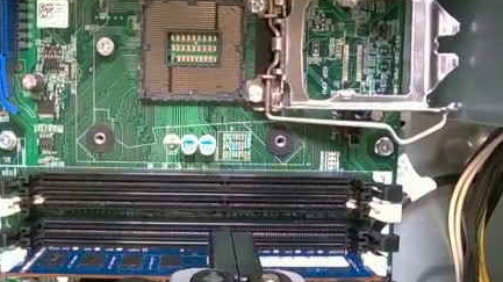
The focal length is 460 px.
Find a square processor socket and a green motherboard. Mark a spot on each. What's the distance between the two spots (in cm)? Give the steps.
Square processor socket: at (193, 34), depth ~ 18.7 cm
Green motherboard: at (139, 37), depth ~ 18.8 cm
Difference across the image ~ 2.2 cm
Depth difference = 18.8 - 18.7 = 0.1 cm
Total distance = sqrt(difference across the image**2 + depth difference**2) = sqrt(2.2**2 + 0.1**2) = 2.2 cm
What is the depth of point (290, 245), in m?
0.185
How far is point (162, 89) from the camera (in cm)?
18.9
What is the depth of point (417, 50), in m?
0.167
